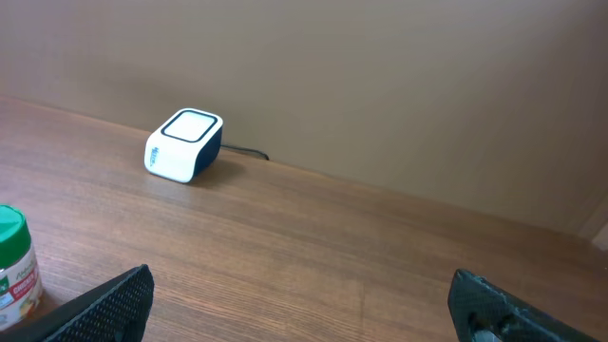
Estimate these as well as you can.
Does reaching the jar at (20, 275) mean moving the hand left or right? left
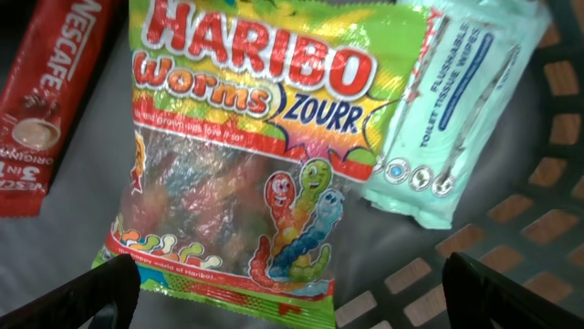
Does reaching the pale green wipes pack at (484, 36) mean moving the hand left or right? right
